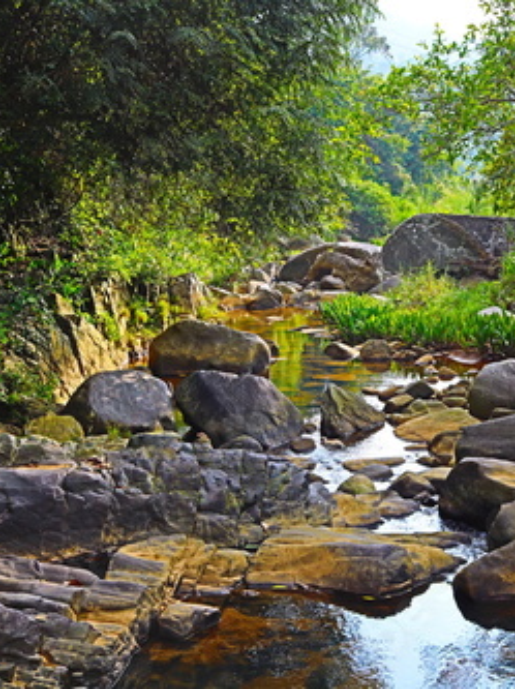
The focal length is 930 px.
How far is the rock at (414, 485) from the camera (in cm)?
701.2
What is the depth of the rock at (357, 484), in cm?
699.2
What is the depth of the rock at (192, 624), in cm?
471.5
